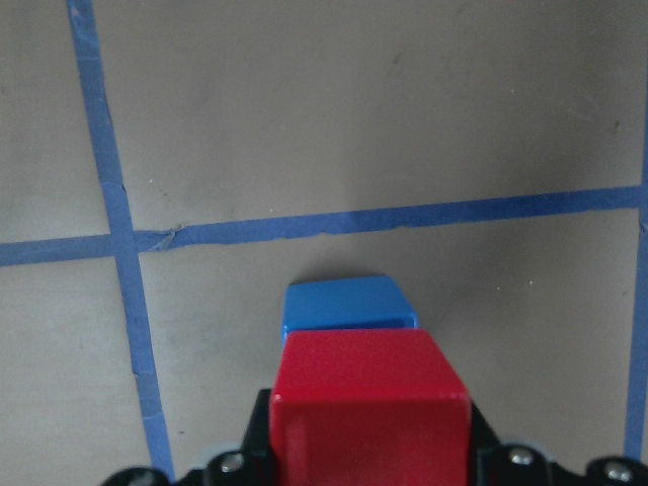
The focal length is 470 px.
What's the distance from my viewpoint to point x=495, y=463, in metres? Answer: About 0.107 m from the camera.
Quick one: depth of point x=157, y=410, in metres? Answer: The camera is 0.223 m from point x=157, y=410.
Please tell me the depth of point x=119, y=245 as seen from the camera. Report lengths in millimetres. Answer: Maybe 205 mm.
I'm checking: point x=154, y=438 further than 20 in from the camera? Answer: no
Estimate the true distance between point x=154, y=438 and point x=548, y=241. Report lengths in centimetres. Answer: roughly 20.9 cm
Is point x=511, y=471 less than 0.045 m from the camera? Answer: no
